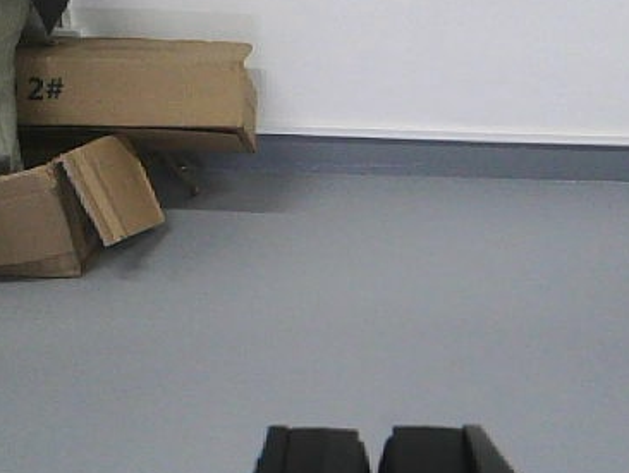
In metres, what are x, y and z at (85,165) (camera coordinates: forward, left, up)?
(1.824, 0.475, 0.146)

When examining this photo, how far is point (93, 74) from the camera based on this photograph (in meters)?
1.960

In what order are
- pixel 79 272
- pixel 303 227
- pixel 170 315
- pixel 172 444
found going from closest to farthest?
pixel 172 444 → pixel 170 315 → pixel 79 272 → pixel 303 227

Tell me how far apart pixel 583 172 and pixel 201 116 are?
1.023 metres

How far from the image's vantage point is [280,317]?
1744mm

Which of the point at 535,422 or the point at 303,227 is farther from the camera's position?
the point at 303,227

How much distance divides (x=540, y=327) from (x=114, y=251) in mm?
965

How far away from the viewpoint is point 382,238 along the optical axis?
201.2cm

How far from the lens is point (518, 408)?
1489 mm

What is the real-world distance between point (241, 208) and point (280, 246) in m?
0.213

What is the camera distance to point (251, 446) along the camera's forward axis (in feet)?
4.578

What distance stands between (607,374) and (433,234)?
23.24 inches

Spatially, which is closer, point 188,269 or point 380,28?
point 188,269

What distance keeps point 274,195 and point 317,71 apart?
0.333 meters

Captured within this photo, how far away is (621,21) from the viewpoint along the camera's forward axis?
2031 millimetres

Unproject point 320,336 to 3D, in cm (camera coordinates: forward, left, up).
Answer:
(168.4, -1.2, -19.8)

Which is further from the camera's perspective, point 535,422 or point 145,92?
point 145,92

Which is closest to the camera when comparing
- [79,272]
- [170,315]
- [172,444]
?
[172,444]

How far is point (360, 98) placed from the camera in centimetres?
221.1

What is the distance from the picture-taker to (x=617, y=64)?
209.1 cm

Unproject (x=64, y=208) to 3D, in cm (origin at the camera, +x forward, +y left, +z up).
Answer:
(181.0, 51.4, 5.6)

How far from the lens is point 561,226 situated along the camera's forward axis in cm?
205.1

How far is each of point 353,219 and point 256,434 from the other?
2.646ft
